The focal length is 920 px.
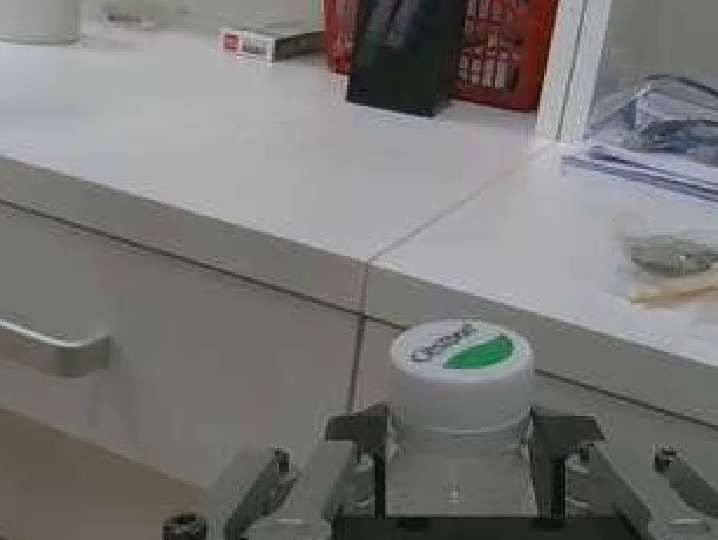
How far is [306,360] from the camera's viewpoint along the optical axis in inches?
16.87

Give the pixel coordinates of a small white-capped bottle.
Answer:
[461,414]

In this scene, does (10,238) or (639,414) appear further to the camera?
(10,238)

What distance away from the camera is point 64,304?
0.48 m

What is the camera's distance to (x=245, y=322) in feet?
1.43

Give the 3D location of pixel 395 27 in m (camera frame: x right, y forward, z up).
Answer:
(0.029, 0.710, 0.190)

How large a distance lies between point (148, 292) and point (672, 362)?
0.816ft

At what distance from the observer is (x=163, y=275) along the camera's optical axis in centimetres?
45.2

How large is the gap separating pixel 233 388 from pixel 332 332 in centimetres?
6.5

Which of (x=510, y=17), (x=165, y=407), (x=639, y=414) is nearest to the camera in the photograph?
(x=639, y=414)

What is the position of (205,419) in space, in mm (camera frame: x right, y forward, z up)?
(-75, 462, -73)

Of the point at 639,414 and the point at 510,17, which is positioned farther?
the point at 510,17

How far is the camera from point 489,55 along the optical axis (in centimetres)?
78.7

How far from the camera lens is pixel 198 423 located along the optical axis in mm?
465

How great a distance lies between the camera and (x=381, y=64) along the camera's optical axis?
71.9 cm

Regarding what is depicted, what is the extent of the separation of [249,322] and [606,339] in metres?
0.17

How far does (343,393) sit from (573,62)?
363 millimetres

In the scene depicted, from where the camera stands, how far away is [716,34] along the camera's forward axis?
82.9 centimetres
